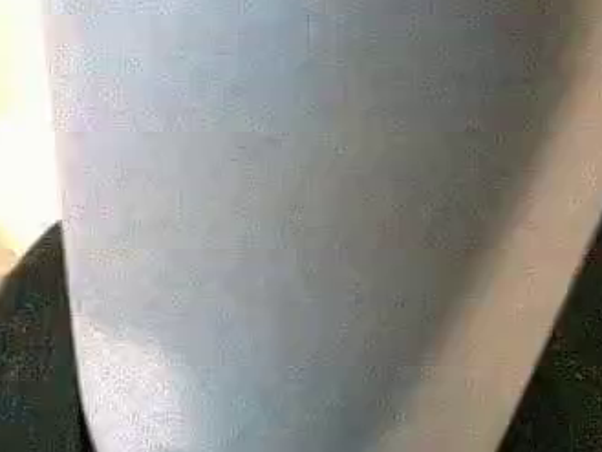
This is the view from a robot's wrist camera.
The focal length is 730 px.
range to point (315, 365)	5.9 cm
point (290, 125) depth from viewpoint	4.7 cm
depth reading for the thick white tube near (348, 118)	4.7 cm
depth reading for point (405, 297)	5.6 cm
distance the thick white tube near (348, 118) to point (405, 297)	1.6 cm
